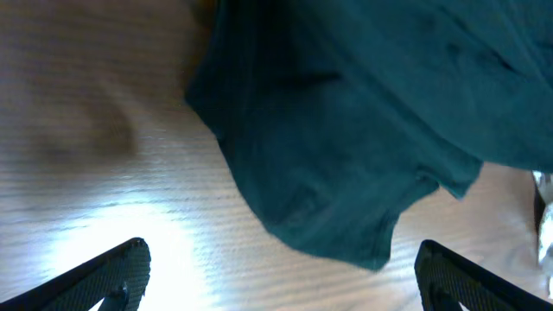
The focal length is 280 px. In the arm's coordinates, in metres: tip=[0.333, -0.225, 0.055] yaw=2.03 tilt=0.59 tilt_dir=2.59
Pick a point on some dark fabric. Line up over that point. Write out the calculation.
Dark fabric: at (358, 96)
Going straight down, the gripper lands at: (217, 201)
Gap right in the picture: about 0.091 m
Gap up in the picture: about 0.059 m
Picture right, in the arm's axes = (cos(yaw), sin(yaw)) = (cos(2.03), sin(2.03)) = (-0.443, 0.896)
Picture up, in the arm's axes = (-sin(yaw), cos(yaw)) = (-0.896, -0.443)
Move = gap right * picture right + gap up * picture up = 0.091 * (-0.443, 0.896) + 0.059 * (-0.896, -0.443) = (-0.093, 0.055) m
Target = tip + move = (0.333, -0.225) + (-0.093, 0.055) = (0.240, -0.170) m
Distance to move = sqrt((-0.093)^2 + 0.055^2) = 0.108 m
Lined up before the move (within 0.02 m)? 0.108 >= 0.02, so no
